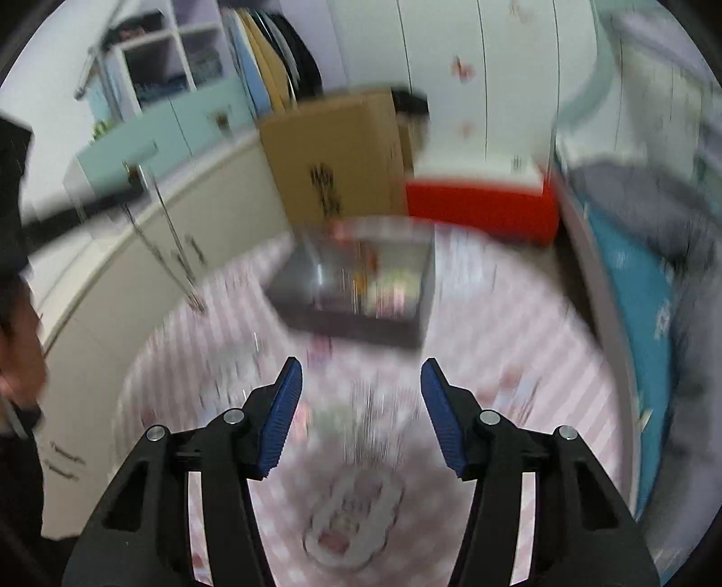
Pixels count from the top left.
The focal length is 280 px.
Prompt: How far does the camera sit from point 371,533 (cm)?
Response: Point 371,533 sits about 14.4 cm away.

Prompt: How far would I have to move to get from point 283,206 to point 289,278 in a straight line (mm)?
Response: About 944 mm.

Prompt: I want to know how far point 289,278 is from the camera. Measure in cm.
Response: 28.1 cm, roughly.

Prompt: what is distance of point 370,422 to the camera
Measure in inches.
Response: 8.2 in from the camera.

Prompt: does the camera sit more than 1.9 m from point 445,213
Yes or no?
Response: No

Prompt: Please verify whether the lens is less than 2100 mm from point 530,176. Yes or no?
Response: Yes

